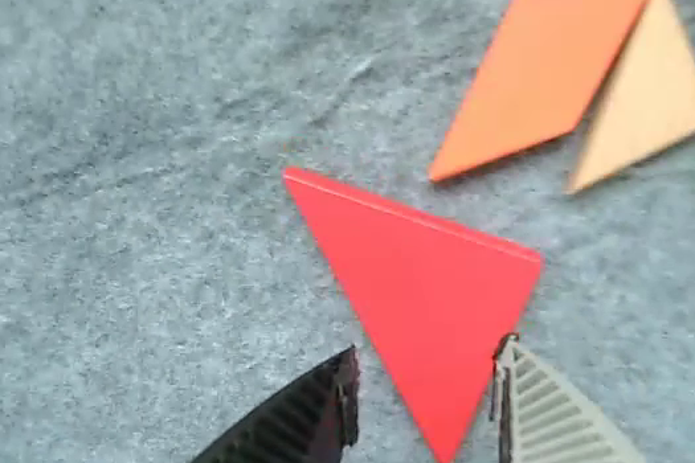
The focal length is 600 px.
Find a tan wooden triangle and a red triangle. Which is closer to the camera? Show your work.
Tan wooden triangle: at (654, 101), depth ≈ 13.0 cm
Red triangle: at (437, 289), depth ≈ 15.2 cm
Depths: 13.0 < 15.2
Closer to the camera: tan wooden triangle
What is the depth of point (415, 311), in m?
0.15
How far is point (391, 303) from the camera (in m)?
0.15
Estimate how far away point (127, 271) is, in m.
0.17
